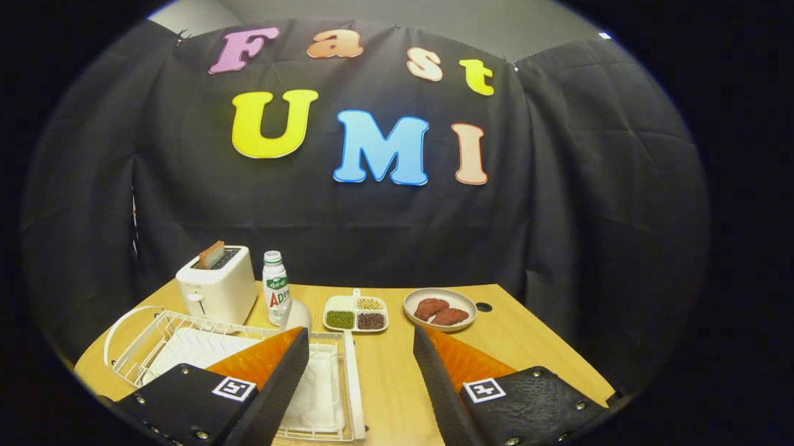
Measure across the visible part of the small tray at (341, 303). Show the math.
True size ≈ 15.4 cm
Opposite edges: (324, 310), (387, 310)
Size in the image = 387 − 324 = 63 px
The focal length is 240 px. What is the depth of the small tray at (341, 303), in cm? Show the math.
Distance from the camera = focal length × true size ÷ size in the image = 240 × 15.4 ÷ 63 = 58.7 cm
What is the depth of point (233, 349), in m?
0.339
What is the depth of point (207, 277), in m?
0.369
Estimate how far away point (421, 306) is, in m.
0.568
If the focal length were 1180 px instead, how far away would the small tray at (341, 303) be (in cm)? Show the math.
Distance from the camera = focal length × true size ÷ size in the image = 1180 × 15.4 ÷ 63 = 288.4 cm
